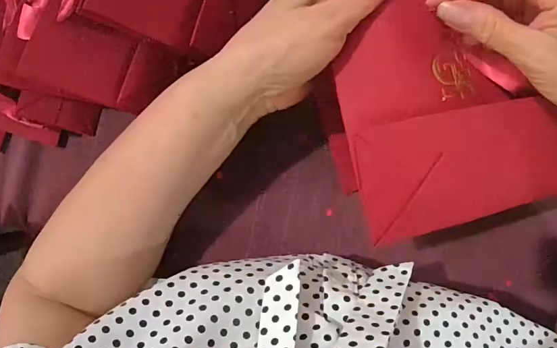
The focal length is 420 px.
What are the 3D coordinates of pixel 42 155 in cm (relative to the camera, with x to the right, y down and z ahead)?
(-18.9, -2.0, 29.1)

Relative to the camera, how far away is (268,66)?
0.20m

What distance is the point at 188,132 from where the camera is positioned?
8.84 inches

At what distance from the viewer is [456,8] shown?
18.6cm

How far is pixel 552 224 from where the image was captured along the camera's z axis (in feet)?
0.99

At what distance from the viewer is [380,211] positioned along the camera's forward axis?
225mm

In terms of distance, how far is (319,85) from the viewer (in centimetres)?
23.5

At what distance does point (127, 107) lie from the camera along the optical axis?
0.25 m

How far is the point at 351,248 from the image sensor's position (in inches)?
11.54

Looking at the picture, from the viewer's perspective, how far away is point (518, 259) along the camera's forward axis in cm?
29.6
